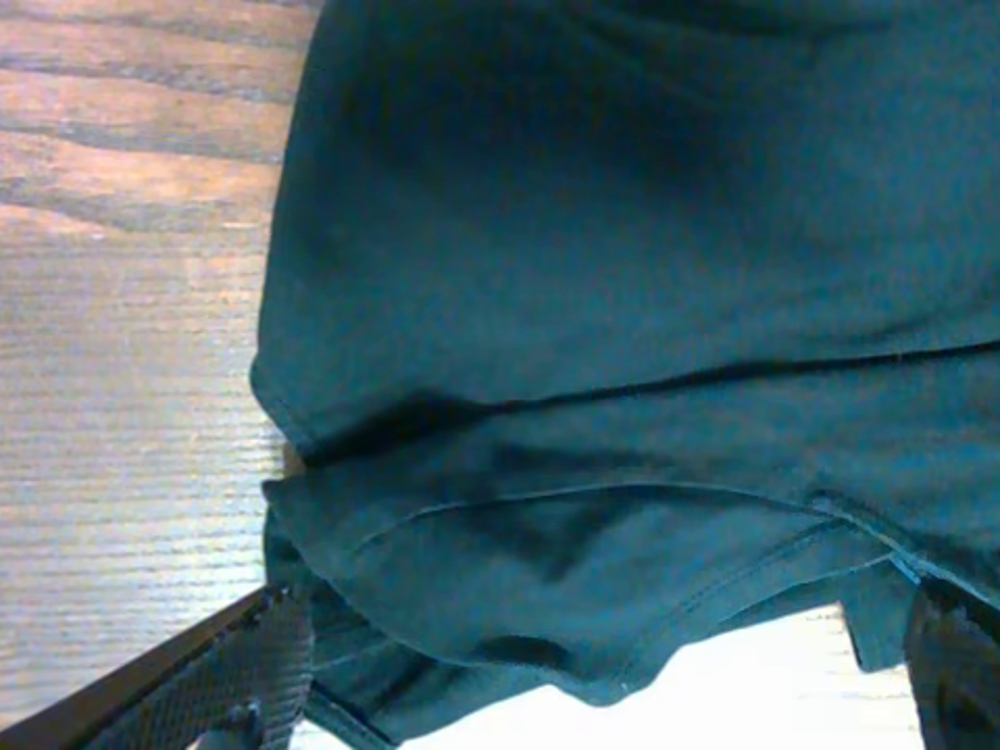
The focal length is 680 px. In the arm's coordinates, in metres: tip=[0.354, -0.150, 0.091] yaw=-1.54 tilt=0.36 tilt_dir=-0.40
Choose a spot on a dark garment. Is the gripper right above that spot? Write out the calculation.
Dark garment: pixel (761, 332)
Spot straight below the gripper: (539, 456)
Offset right in the picture ≈ 0.063 m
Offset up in the picture ≈ 0.035 m
Picture right, in the arm's axes = (cos(yaw), sin(yaw)) = (cos(-1.54), sin(-1.54)) = (0.031, -1.000)
Picture up, in the arm's axes = (-sin(yaw), cos(yaw)) = (1.000, 0.031)
Move = offset right · picture right + offset up · picture up = 0.063 · (0.031, -1.000) + 0.035 · (1.000, 0.031) = (0.037, -0.062) m
Goal = tip + move = (0.354, -0.150) + (0.037, -0.062) = (0.391, -0.212) m
Length of the move = √(0.037² + (-0.062)²) = 0.072 m
Lined up (within 0.02 m)? 0.072 ≥ 0.02, so no
